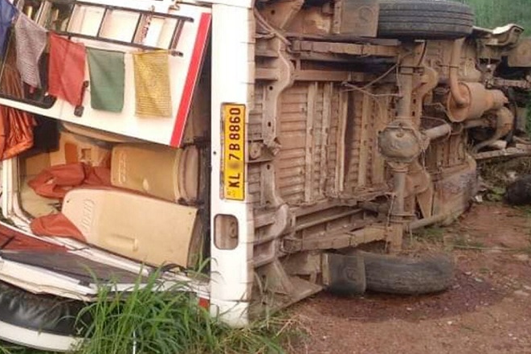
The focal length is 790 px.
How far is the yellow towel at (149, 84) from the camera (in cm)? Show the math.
Edges: (150, 50), (154, 118)
Real size: about 33.2 cm
Apparent size = sqrt((154 - 150)^2 + (118 - 50)^2) = 68 px
Distance = focal length * real size / apparent size = 790 * 33.2 / 68 = 385.7 cm
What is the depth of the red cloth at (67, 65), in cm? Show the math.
Edges: (50, 32), (80, 106)
Real size: about 43.7 cm
Apparent size = sqrt((80 - 50)^2 + (106 - 32)^2) = 80 px
Distance = focal length * real size / apparent size = 790 * 43.7 / 80 = 431.5 cm
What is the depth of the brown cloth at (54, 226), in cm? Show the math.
Edges: (30, 225), (81, 232)
Real size: about 31.0 cm
Apparent size = sqrt((81 - 30)^2 + (232 - 225)^2) = 51 px
Distance = focal length * real size / apparent size = 790 * 31.0 / 51 = 480.2 cm
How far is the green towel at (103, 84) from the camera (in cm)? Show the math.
Edges: (105, 49), (108, 112)
Real size: about 32.3 cm
Apparent size = sqrt((108 - 105)^2 + (112 - 49)^2) = 63 px
Distance = focal length * real size / apparent size = 790 * 32.3 / 63 = 405.0 cm
